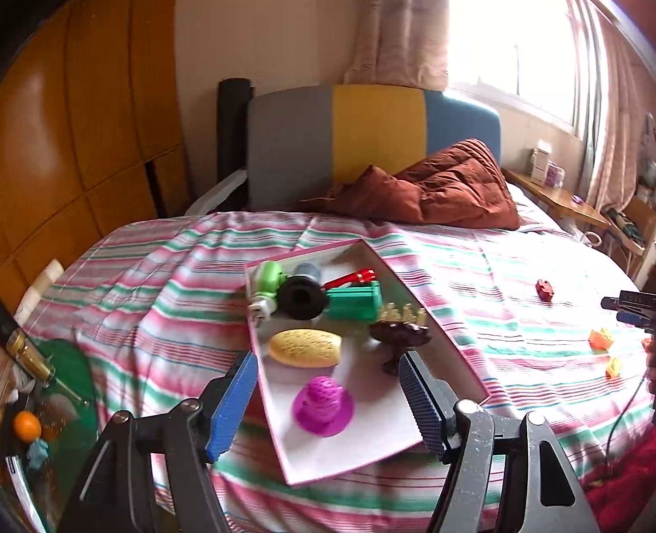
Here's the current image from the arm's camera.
how far away is the spot at pixel x=353, y=167 from the camera in this shot
Options: 98 centimetres | 35 centimetres | 59 centimetres
98 centimetres
Could you figure out which of the spot at pixel x=432, y=212 and the spot at pixel x=430, y=78 is farther away?
Options: the spot at pixel x=430, y=78 | the spot at pixel x=432, y=212
the spot at pixel x=430, y=78
So how far is the spot at pixel x=430, y=78 from the spot at pixel x=186, y=111?
Options: 127 centimetres | 453 centimetres | 240 centimetres
127 centimetres
Can you tell if the spot at pixel x=470, y=425 is more than 14 centimetres away from the camera?
Options: No | Yes
No
Of the spot at pixel x=186, y=111 and the spot at pixel x=163, y=359, is the latter farther from the camera?
Options: Yes | No
No
What depth does the camera see the spot at pixel x=189, y=134 at?
Options: 119 centimetres | 257 centimetres
119 centimetres
